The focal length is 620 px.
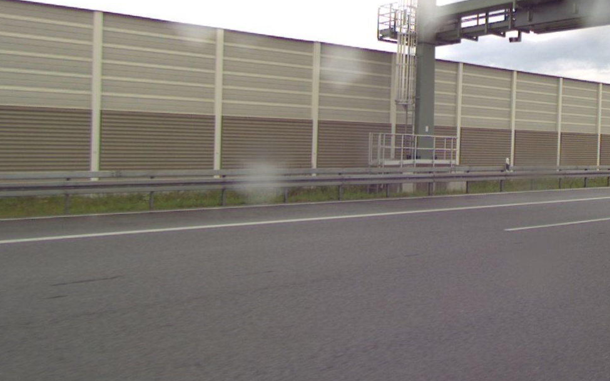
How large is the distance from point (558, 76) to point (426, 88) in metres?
12.1

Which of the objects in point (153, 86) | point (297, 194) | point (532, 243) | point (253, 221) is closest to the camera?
point (532, 243)

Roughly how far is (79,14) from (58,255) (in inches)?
515

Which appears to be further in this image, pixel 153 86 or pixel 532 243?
pixel 153 86

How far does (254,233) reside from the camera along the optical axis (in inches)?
441

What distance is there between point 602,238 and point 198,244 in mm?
6727

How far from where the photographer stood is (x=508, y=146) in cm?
3063

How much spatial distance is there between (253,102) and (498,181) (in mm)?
12449

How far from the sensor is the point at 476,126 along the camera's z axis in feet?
96.2

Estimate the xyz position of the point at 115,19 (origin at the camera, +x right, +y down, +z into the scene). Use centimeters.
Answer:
(-596, -531, 2089)

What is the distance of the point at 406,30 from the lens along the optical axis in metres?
24.0

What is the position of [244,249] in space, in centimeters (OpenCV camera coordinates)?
(-86, 83, 948)

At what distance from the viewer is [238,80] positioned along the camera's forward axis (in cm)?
2318

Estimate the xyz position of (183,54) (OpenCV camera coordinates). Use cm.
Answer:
(-411, -451, 2209)

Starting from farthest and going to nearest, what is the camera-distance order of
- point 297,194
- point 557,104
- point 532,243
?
point 557,104, point 297,194, point 532,243

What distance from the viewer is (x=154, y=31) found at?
21548 millimetres

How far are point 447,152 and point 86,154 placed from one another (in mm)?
15460

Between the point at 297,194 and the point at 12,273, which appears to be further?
the point at 297,194

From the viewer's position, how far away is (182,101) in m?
22.2

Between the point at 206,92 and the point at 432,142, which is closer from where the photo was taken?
the point at 206,92

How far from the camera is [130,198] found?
60.7ft

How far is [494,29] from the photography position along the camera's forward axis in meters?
22.7

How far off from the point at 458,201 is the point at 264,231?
25.7 ft
